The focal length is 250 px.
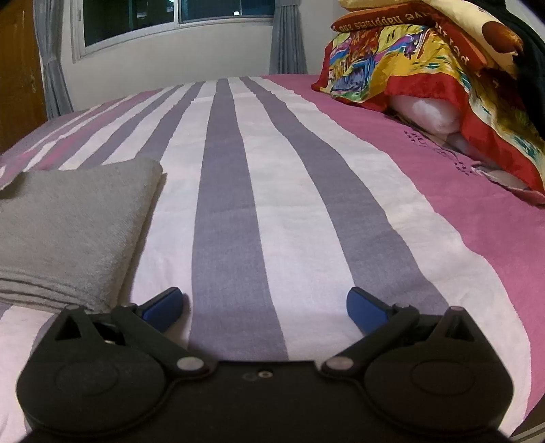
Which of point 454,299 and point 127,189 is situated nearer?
point 454,299

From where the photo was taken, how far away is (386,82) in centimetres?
42.5

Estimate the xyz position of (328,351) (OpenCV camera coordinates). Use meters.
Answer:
(0.030, 0.061, 0.112)

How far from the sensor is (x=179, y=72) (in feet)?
5.03

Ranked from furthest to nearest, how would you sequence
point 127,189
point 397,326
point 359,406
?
point 127,189 → point 397,326 → point 359,406

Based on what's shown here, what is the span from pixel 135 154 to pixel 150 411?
35.1 centimetres

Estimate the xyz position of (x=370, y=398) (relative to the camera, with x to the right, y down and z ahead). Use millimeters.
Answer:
(22, 36, 41)

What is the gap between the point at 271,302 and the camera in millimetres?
134

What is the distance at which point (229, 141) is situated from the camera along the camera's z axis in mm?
313

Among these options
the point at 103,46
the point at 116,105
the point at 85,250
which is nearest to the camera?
the point at 85,250

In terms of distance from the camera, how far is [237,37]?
1.48m

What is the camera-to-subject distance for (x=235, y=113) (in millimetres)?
432

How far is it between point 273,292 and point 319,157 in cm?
18.5

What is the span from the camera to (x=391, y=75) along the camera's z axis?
1.265 feet

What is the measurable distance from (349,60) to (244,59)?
4.476ft

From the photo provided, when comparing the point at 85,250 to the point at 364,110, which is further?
the point at 364,110

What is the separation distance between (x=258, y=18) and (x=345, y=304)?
2093 mm

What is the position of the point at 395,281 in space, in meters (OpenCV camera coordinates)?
(0.079, 0.033, 0.140)

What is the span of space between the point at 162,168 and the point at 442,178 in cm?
33.1

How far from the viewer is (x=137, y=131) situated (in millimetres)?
402

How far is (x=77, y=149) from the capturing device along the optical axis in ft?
1.21

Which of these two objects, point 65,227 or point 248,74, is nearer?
point 65,227

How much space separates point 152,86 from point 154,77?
7.8 cm
